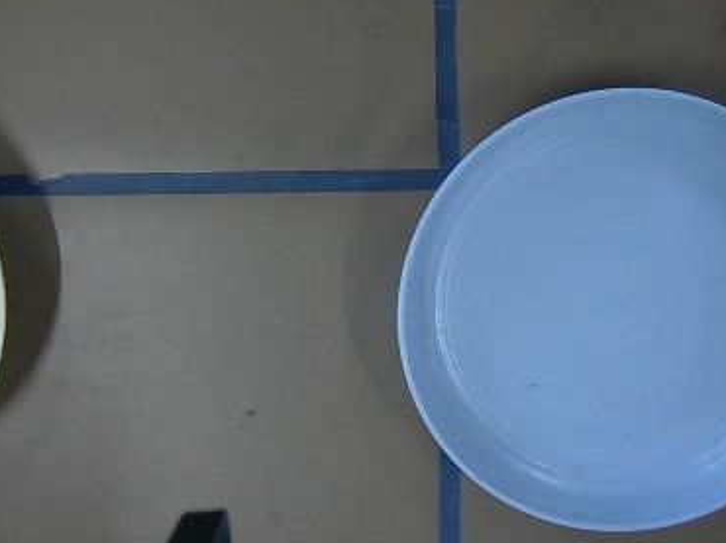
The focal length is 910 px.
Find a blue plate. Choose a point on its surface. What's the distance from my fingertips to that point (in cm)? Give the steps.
Where the fingertips would meet: pixel (504, 532), depth ≈ 16.0 cm
Blue plate: pixel (624, 306), depth ≈ 42.0 cm
Forward = object depth − fingertip depth = 42.0 − 16.0 = 26.0 cm
Right of the fingertips ≈ 7.3 cm
Down from the fingertips ≈ -0.7 cm
Distance = √(forward² + right² + down²) = √(26.0² + 7.3² + (-0.7)²) = 27.0 cm
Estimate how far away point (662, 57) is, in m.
0.410
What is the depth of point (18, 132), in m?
0.409
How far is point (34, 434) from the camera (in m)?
0.427
